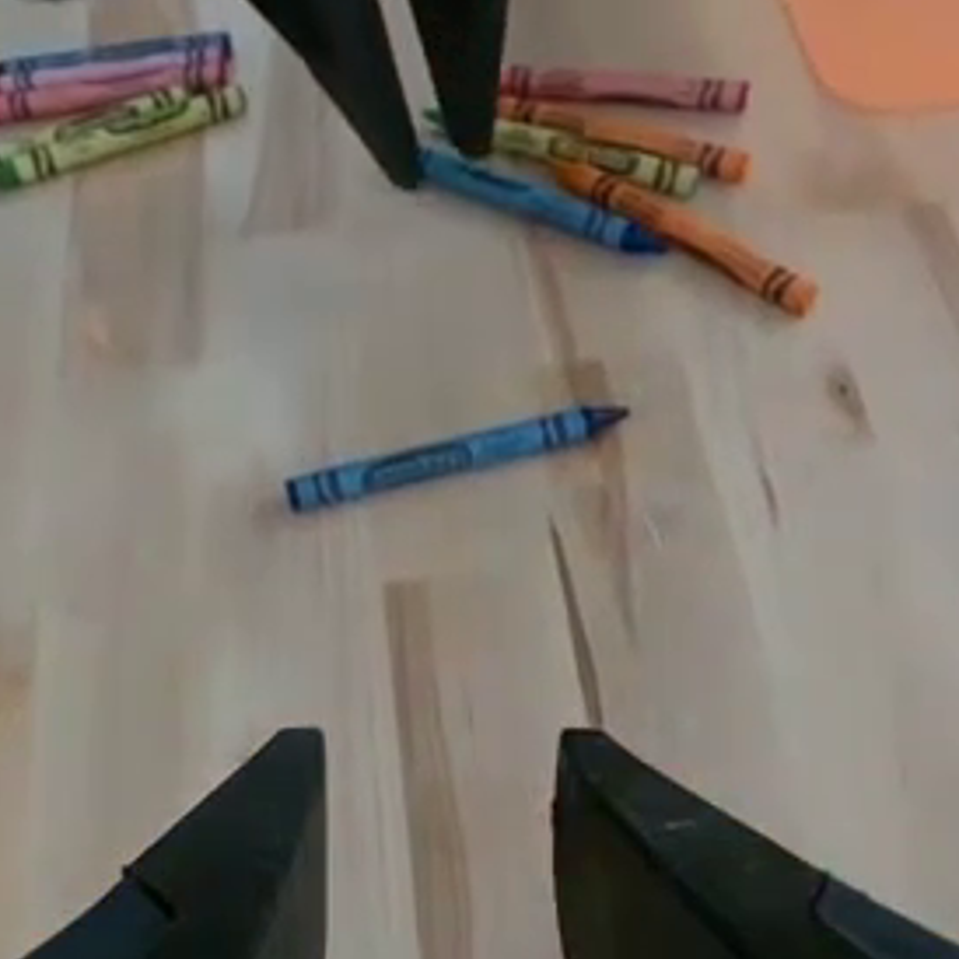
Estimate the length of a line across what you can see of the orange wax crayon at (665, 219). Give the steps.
Physical size ≈ 8.7 cm
Edge pixels: (561, 162), (815, 303)
Size in the image = sqrt((815 - 561)^2 + (303 - 162)^2) = 291 px
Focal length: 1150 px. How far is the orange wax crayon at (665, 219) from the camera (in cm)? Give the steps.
Distance from the camera = focal length * physical size / size in the image = 1150 * 8.7 / 291 = 34.4 cm
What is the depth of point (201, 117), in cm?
37.6
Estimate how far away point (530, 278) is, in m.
0.33
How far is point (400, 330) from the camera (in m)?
0.33
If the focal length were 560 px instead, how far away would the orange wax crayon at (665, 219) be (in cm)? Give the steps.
Distance from the camera = focal length * physical size / size in the image = 560 * 8.7 / 291 = 16.7 cm
